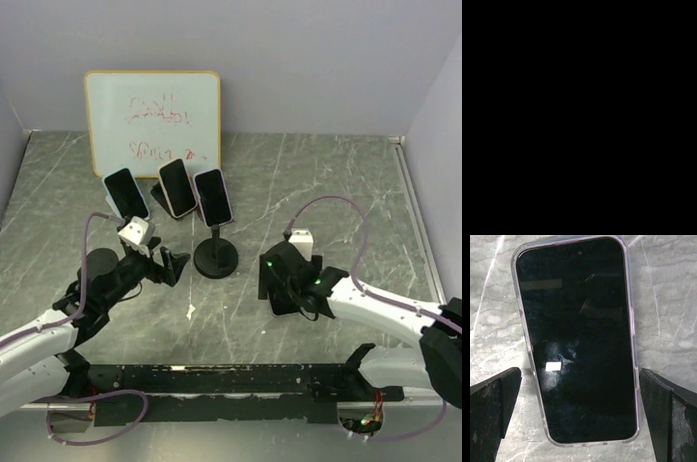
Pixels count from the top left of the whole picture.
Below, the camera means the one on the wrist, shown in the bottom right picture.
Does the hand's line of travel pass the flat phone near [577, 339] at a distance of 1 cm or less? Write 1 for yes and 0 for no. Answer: 0
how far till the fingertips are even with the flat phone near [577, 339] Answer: Roughly 1.3 cm
